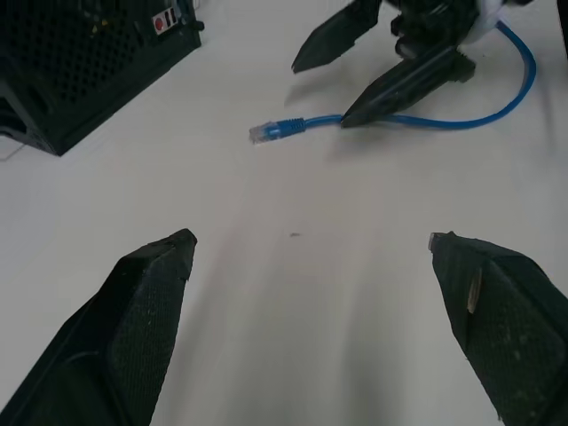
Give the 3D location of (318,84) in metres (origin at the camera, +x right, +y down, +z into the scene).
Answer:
(0.027, -0.108, 0.287)

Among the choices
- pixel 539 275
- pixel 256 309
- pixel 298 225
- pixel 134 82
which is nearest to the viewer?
pixel 539 275

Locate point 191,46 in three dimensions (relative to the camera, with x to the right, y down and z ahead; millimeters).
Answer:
(-89, -161, 329)

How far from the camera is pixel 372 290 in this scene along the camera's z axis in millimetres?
180

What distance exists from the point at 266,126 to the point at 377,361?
169 mm

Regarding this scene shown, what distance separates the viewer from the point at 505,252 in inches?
3.00

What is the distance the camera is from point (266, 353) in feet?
0.532

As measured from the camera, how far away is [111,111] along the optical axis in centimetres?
27.1

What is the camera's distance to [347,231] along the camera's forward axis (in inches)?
7.97

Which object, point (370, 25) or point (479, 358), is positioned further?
point (370, 25)

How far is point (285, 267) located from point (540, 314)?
137mm

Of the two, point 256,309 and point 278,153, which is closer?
point 256,309

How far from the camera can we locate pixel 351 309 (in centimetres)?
17.5

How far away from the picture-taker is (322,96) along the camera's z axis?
0.279 meters

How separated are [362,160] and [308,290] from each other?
10.2 cm

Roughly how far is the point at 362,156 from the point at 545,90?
0.171 metres

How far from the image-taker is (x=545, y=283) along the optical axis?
66mm

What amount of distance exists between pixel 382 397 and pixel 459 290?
0.288ft

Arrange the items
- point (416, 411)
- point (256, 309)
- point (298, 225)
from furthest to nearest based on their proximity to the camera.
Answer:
point (298, 225) > point (256, 309) > point (416, 411)

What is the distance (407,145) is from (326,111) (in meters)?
0.067

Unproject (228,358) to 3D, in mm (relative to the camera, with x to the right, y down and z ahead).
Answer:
(-26, 66, 160)

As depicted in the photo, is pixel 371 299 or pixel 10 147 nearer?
pixel 371 299

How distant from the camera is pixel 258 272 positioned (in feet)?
0.617
